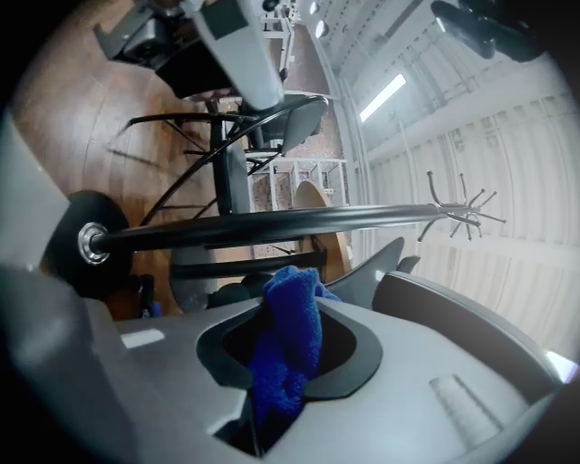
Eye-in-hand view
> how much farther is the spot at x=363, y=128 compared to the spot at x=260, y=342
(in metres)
Around 2.58 metres
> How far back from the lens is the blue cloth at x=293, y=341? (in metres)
Around 0.07 metres
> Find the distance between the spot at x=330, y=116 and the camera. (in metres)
Around 2.83 metres
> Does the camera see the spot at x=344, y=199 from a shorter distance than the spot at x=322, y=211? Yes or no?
No
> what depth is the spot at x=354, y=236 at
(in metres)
Around 3.08 metres
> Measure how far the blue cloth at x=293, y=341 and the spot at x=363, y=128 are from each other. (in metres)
Around 4.03 metres
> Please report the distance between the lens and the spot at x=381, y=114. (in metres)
Around 2.03 metres
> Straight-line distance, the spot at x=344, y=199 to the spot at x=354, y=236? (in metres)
Around 1.14 metres
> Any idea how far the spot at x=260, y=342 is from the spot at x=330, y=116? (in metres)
Around 4.17 metres
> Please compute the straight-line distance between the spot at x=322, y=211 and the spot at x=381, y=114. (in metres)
Around 3.49 metres
